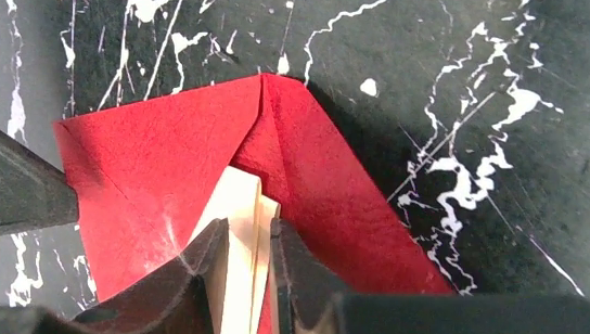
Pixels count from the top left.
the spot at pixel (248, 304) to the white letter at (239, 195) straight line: 4.0 centimetres
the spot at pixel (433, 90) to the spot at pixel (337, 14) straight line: 3.2 centimetres
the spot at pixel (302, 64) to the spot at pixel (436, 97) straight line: 3.8 centimetres
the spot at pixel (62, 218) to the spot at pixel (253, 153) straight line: 7.7 centimetres
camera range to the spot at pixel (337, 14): 12.6 centimetres
